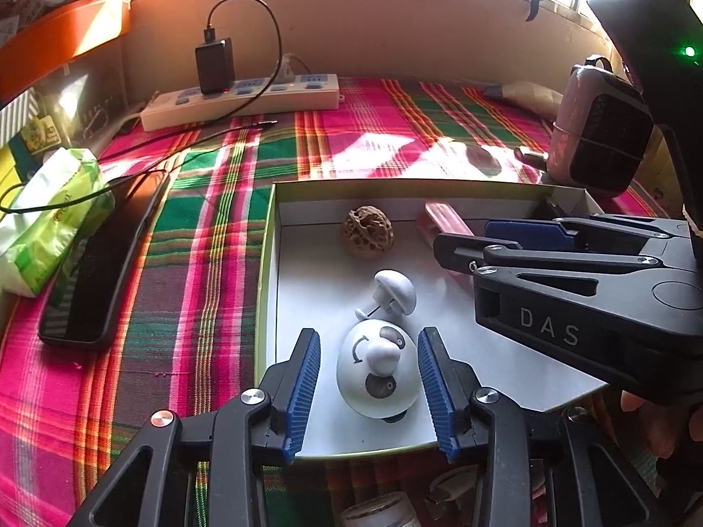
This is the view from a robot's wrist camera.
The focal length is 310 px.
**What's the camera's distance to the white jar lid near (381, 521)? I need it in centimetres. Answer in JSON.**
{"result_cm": 7.8}

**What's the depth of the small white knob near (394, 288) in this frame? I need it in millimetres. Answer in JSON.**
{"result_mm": 144}

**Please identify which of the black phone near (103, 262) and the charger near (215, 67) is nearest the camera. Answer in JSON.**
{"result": "black phone"}

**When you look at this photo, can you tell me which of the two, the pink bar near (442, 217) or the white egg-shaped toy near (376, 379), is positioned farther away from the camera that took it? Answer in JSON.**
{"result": "pink bar"}

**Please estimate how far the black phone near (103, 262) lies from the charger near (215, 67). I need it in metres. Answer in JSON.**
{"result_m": 0.257}

